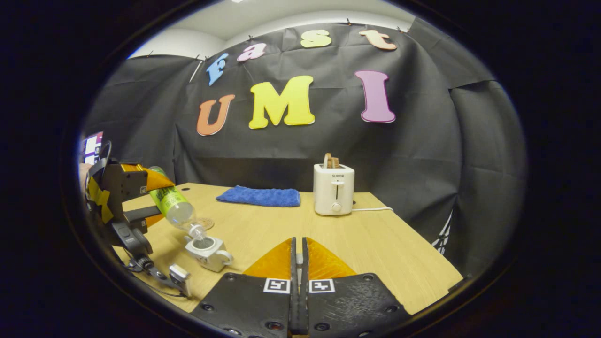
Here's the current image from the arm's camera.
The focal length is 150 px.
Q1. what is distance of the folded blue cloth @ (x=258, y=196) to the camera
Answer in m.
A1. 0.584m

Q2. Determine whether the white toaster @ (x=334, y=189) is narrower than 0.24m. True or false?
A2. true

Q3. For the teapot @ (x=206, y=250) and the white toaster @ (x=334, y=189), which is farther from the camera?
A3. the white toaster

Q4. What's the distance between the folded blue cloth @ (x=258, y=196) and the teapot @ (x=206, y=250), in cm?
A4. 42.2cm

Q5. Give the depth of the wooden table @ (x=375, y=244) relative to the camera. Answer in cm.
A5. 27.2cm

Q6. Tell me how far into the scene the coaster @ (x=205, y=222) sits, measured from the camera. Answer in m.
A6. 0.347m

